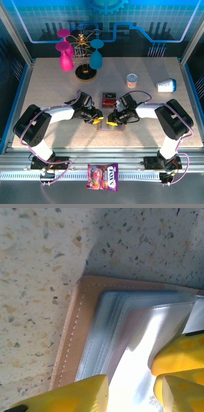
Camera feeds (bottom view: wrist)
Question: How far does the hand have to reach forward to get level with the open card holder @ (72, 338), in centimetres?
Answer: 1.1

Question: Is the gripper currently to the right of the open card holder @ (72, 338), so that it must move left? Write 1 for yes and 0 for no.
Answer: 1

